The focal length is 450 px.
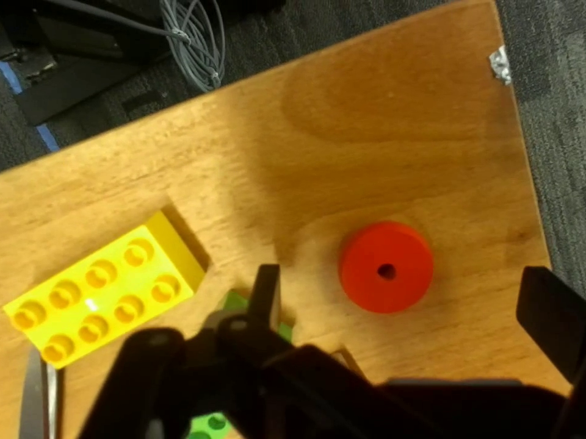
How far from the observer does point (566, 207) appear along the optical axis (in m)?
1.06

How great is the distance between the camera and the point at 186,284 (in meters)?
0.16

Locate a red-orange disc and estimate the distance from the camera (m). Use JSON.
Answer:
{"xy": [386, 267], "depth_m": 0.173}

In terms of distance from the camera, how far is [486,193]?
0.548ft

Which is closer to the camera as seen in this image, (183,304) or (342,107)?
(342,107)

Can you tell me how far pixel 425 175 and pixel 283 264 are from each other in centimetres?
6.5

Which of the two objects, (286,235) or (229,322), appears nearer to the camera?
(229,322)

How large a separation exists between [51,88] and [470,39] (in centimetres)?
101.6

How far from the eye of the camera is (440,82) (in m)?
0.15

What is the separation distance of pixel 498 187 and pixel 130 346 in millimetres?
137

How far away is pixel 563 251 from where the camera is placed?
1.09 meters

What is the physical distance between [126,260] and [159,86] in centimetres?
93.6

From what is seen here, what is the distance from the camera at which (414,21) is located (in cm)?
14.9

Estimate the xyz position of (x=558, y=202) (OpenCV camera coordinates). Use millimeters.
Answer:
(649, -41, 1059)

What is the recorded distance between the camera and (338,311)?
18.5cm

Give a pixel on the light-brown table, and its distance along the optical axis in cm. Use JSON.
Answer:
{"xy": [389, 158], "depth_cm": 16.4}

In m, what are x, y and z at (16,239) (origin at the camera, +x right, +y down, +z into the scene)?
(-0.107, 0.008, 0.180)

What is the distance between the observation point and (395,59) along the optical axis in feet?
0.50

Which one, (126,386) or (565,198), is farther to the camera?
(565,198)
